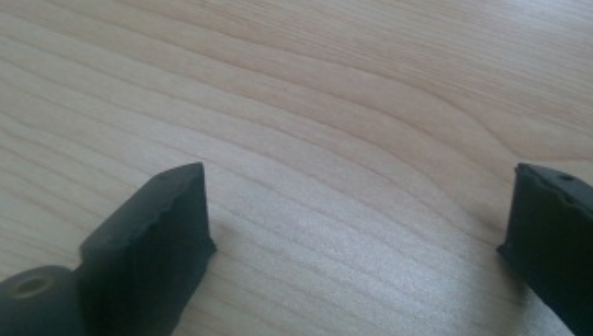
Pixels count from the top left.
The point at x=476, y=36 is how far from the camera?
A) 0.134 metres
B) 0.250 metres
A)
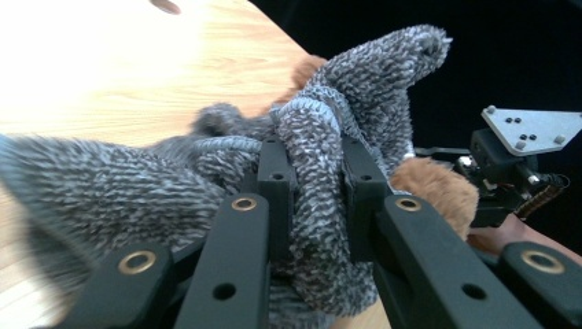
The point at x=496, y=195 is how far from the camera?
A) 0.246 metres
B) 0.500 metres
A)
